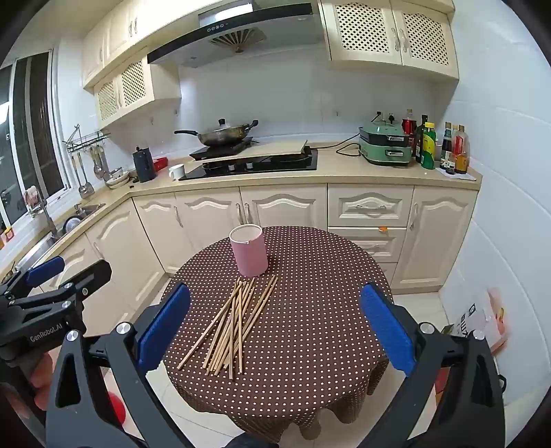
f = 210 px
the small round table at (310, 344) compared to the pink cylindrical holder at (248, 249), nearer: the small round table
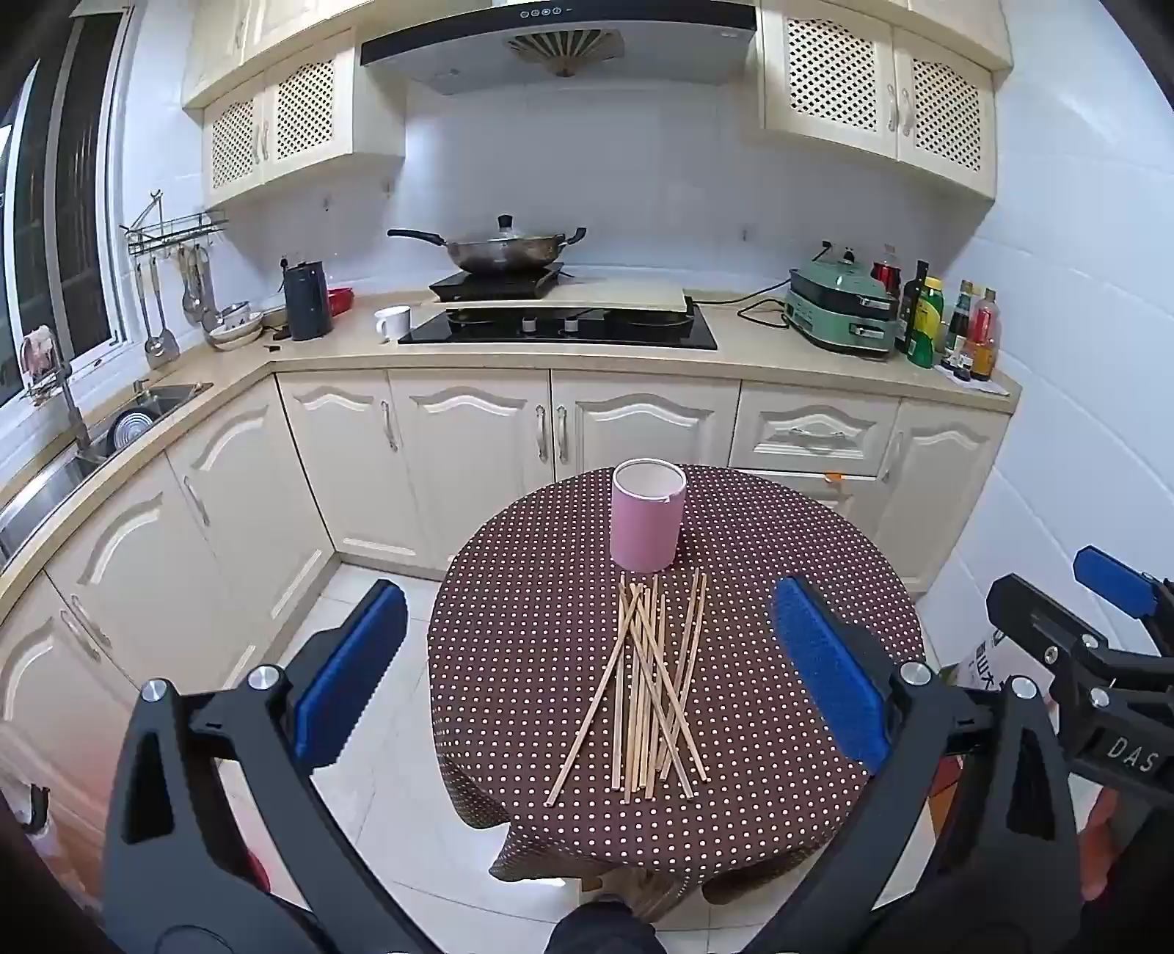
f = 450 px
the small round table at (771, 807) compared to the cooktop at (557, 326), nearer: the small round table
